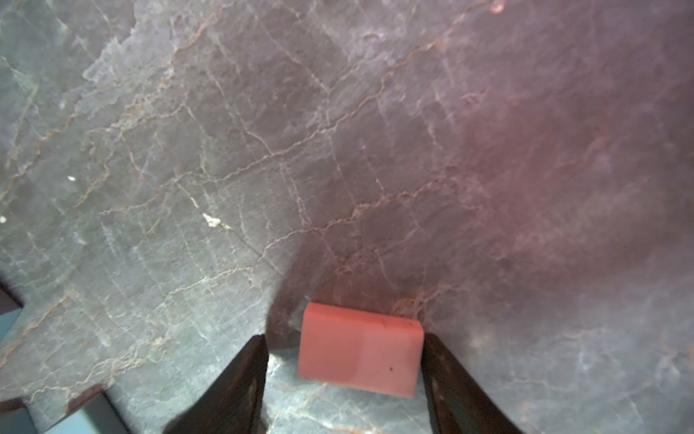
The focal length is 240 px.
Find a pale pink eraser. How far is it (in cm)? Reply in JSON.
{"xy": [360, 350], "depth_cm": 9.0}
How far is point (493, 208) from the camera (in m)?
0.09
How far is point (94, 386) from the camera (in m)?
0.11
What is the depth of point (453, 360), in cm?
7.8
